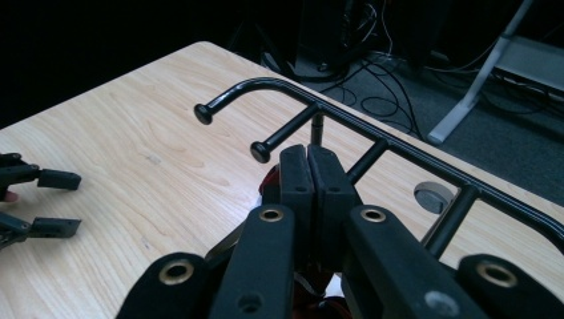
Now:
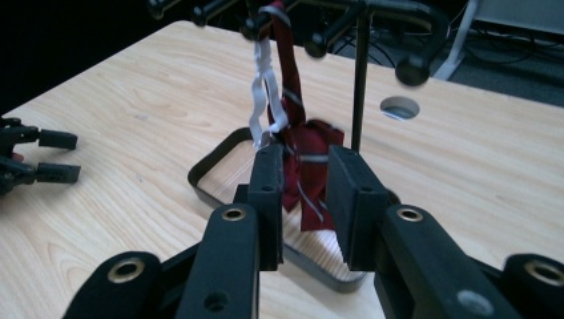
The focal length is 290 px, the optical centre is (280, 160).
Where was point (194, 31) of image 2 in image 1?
[219, 57]
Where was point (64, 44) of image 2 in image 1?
[76, 39]
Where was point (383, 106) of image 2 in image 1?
[416, 190]
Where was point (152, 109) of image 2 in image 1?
[166, 151]
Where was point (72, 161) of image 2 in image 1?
[72, 206]
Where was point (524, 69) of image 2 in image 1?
[536, 123]
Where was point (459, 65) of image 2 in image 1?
[472, 109]
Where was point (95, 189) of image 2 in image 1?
[94, 249]
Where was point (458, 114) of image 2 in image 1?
[497, 218]
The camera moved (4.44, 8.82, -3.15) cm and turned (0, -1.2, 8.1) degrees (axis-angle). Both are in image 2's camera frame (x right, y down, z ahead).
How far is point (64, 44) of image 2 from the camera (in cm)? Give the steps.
In image 1: (76, 39)
Lens distortion: small
With the camera's turn undone = (76, 39) rotated by (0, 1.2, -8.1) degrees = (70, 70)
Shift in y = 70 − 44 = 26 px
Pixels from centre = 70 − 160 = -90 px
Depth = (focal length × move down − pixels from centre × move ahead) / shift = (290 × 8.82 − (-90) × (-3.15)) / 26 = (2557.8 − 283.5) / 26 = 2274.3 / 26 = 87.5 cm
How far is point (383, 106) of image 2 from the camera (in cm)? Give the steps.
In image 1: (416, 190)
Lens distortion: small
With the camera's turn undone = (416, 190) rotated by (0, 1.2, -8.1) degrees = (426, 170)
Shift in y = 170 − 106 = 64 px
Pixels from centre = 170 − 160 = 10 px
Depth = (focal length × move down − pixels from centre × move ahead) / shift = (290 × 8.82 − 10 × (-3.15)) / 64 = (2557.8 − (-31.5)) / 64 = 2589.3 / 64 = 40.5 cm
